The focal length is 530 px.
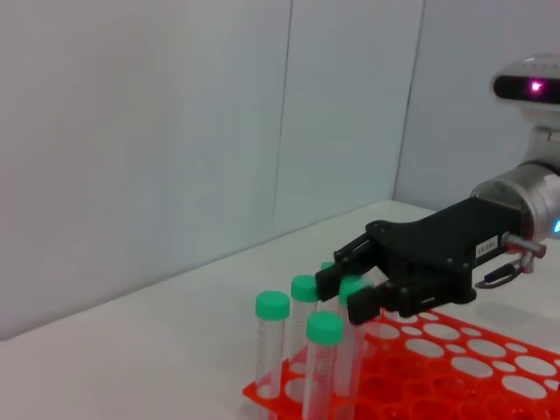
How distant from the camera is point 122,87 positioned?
485mm

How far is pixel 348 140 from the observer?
82.9 centimetres

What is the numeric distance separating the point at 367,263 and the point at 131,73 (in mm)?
279

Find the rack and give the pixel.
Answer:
(455, 367)

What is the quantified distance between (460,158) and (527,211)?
1.859 feet

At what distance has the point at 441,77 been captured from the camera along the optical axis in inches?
36.24

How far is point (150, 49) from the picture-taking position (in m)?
0.496

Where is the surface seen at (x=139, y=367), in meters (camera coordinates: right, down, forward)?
(-0.111, 0.128, 0.443)

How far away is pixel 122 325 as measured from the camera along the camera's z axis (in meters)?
0.503

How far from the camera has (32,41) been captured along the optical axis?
412 millimetres

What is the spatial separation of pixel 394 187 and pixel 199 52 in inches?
22.39

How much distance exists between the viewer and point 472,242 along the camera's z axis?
14.07 inches

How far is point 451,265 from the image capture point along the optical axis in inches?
13.23

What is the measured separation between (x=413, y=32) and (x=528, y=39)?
17.6 cm

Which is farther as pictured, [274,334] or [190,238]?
[190,238]

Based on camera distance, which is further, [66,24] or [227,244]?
[227,244]

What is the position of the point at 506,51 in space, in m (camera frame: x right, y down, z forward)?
(0.367, -0.255, 0.852)
